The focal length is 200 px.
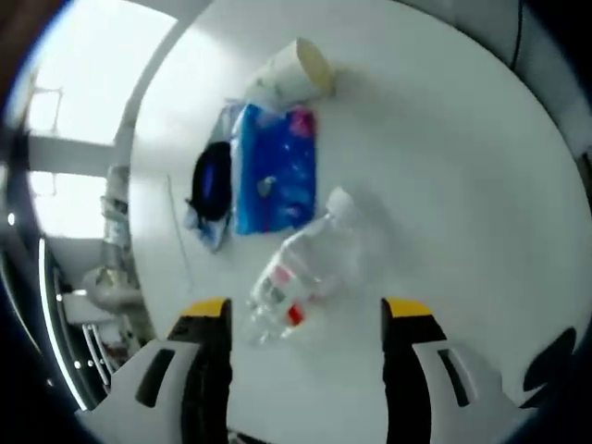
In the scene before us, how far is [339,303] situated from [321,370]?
3.80 inches

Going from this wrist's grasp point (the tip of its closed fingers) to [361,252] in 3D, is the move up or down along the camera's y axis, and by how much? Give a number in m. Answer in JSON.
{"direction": "up", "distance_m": 0.021}

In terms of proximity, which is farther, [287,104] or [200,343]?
[287,104]

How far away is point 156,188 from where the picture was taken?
0.444 metres

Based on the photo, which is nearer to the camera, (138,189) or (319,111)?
(319,111)

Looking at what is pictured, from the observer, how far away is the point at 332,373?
17.0cm

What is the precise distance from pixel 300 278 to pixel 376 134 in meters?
0.139

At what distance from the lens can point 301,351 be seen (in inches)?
7.56

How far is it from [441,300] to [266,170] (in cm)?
19.8

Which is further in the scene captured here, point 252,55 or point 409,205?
point 252,55

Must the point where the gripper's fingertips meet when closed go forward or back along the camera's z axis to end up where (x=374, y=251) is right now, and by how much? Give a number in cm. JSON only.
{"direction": "forward", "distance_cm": 3.4}

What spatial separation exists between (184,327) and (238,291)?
0.606 ft

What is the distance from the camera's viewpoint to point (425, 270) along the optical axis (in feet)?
0.441

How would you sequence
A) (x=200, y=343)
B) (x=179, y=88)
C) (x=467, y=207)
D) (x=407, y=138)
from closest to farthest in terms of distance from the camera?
(x=200, y=343) < (x=467, y=207) < (x=407, y=138) < (x=179, y=88)

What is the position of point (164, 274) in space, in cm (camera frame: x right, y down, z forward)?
(-36.6, 14.6, 40.5)

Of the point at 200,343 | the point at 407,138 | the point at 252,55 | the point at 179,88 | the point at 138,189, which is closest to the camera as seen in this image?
the point at 200,343

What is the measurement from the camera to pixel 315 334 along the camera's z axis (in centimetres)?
18.3

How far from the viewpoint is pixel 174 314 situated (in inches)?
15.18

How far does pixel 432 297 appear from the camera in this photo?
0.129m

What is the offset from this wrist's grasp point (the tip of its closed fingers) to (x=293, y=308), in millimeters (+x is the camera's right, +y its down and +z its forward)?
(-5, 18, 14)

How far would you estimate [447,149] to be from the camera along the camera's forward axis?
12.5 centimetres

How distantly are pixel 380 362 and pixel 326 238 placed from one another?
0.141 metres

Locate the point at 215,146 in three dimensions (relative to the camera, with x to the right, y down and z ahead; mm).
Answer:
(-130, -105, 252)

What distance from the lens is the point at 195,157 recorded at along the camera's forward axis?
317 millimetres

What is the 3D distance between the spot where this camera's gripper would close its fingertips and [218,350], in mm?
68

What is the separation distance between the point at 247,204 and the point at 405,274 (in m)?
0.151

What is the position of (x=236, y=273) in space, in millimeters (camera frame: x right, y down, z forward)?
(-91, 73, 246)
